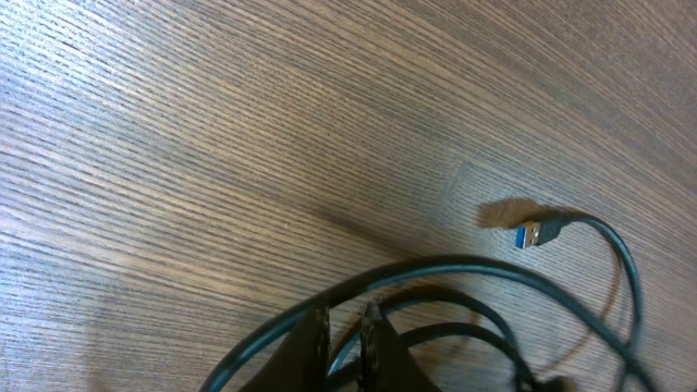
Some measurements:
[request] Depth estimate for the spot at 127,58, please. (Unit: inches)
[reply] Somewhere near 4.7 inches.
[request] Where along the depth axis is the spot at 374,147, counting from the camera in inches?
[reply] Around 6.1 inches.
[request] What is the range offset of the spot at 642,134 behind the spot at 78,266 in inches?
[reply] Estimated 2.9 inches.
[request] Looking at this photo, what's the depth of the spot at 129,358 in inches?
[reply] 5.6 inches.
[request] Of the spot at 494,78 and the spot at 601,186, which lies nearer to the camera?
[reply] The spot at 494,78 is the nearer one.
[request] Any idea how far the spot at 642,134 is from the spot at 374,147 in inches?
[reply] Around 6.6 inches, point to point.
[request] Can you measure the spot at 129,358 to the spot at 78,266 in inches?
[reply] The distance is about 1.7 inches.
